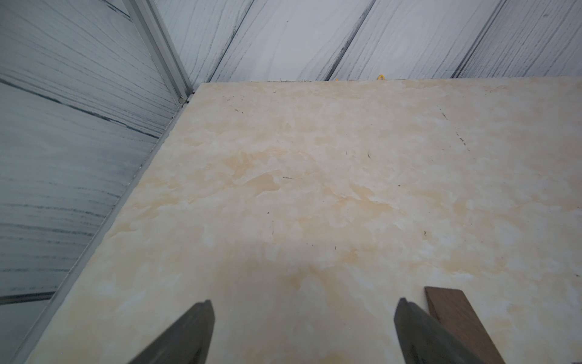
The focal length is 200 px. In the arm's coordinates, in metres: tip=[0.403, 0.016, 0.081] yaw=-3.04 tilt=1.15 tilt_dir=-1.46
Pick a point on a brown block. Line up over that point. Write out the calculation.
Brown block: pixel (456, 318)
Spot straight below the gripper: (301, 331)
Error right in the image ~ 0.111 m
Error up in the image ~ 0.006 m
Image right, in the arm's axes = (cos(yaw), sin(yaw)) = (cos(-3.04), sin(-3.04)) = (-0.995, -0.101)
Image up, in the arm's axes = (-sin(yaw), cos(yaw)) = (0.101, -0.995)
Move = error right * image right + error up * image up = 0.111 * (-0.995, -0.101) + 0.006 * (0.101, -0.995) = (-0.110, -0.017) m
New position = tip + move = (0.403, 0.016) + (-0.110, -0.017) = (0.293, -0.001) m
Distance to move = sqrt((-0.110)**2 + (-0.017)**2) = 0.111 m
Lined up before the move (within 0.02 m)? 0.111 >= 0.02, so no
